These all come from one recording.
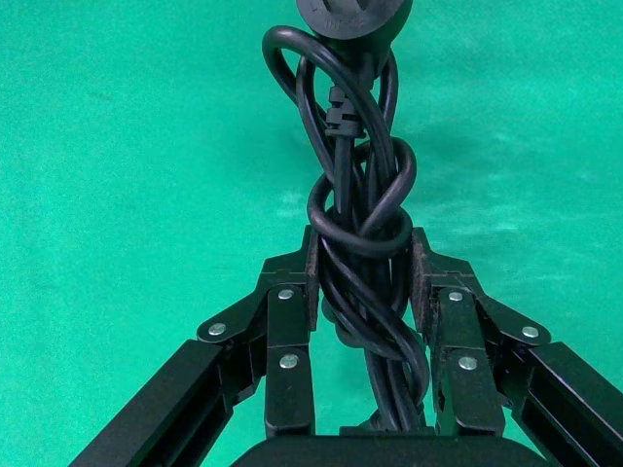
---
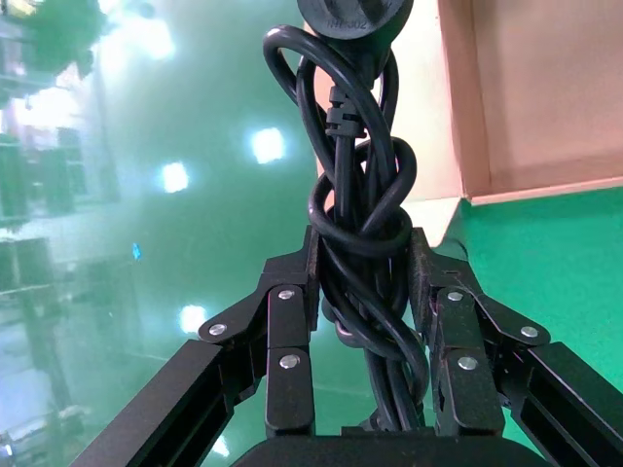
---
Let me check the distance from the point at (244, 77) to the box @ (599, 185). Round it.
19 inches
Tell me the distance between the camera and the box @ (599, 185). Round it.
13 inches
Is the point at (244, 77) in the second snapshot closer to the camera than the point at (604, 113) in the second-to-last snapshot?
nope
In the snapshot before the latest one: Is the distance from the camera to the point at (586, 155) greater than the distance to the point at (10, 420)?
nope
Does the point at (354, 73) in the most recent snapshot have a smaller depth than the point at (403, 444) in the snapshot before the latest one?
nope
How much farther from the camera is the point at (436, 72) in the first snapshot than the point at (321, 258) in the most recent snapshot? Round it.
2 inches
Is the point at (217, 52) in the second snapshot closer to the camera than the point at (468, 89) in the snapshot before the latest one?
nope
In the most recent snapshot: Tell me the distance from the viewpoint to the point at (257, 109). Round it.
24 inches
